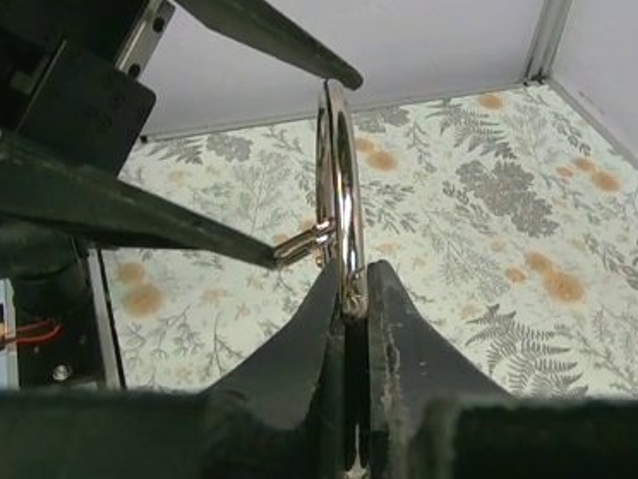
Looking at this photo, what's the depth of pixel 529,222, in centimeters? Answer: 80.8 cm.
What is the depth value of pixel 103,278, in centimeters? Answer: 71.0 cm.
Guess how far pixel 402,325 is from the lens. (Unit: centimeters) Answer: 10.2 cm.
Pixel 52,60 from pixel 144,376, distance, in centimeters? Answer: 46.1 cm.
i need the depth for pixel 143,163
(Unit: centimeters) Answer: 83.6 cm.
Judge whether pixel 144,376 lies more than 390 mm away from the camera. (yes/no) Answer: Yes.
